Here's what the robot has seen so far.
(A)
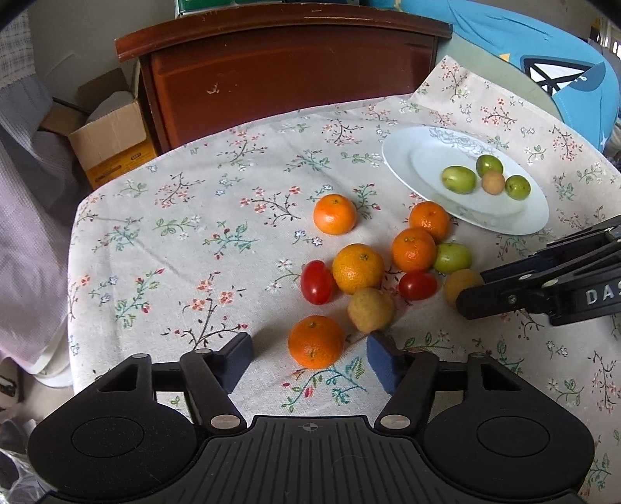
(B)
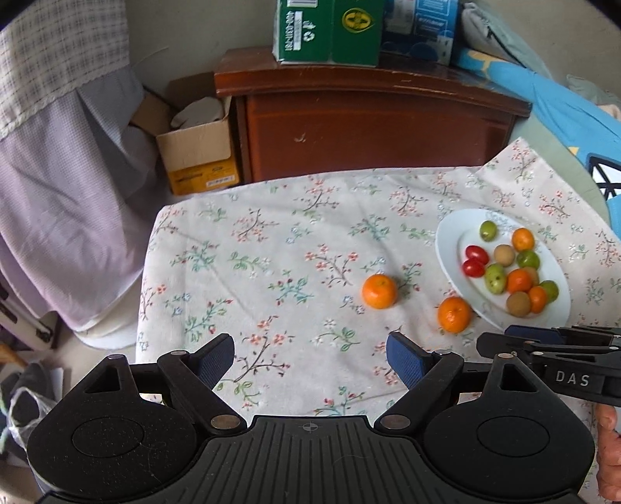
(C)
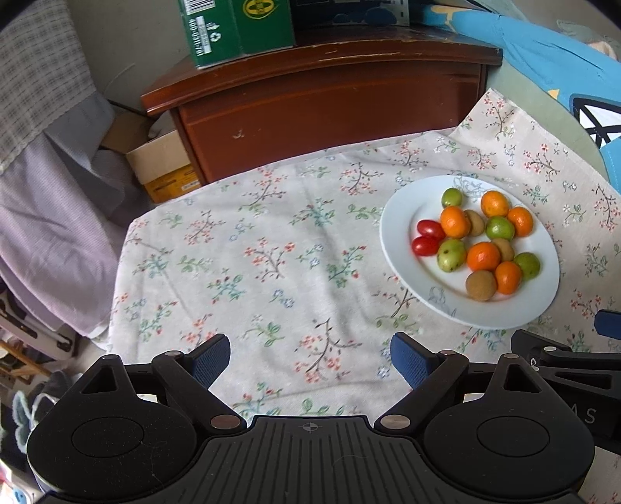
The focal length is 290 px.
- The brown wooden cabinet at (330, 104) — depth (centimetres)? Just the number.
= 32.7
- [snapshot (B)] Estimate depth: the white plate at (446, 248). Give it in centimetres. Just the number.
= 30.3
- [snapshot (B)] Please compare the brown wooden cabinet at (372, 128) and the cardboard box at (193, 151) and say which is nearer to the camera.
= brown wooden cabinet
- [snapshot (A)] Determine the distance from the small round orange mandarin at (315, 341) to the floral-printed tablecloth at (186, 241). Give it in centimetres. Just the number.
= 14.2
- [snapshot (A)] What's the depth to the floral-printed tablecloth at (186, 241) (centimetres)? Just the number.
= 22.1
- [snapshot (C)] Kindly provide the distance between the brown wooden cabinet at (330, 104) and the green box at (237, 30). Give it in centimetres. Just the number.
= 15.3
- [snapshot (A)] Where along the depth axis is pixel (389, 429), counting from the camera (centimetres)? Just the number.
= 5.9
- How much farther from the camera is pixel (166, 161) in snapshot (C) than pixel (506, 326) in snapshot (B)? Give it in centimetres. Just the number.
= 20.8
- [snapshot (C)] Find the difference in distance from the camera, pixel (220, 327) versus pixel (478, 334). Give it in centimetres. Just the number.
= 4.2
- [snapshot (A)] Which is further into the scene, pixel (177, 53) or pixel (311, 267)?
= pixel (177, 53)
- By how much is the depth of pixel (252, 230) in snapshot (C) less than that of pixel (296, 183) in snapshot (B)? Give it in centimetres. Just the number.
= 5.5
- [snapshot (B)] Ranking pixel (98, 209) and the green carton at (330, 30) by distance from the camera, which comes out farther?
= pixel (98, 209)
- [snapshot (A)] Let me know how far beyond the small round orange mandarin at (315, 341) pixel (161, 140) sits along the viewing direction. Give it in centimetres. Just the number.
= 14.7
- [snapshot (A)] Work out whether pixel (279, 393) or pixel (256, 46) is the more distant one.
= pixel (256, 46)
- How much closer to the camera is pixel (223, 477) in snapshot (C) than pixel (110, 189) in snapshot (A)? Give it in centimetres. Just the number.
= 21.8
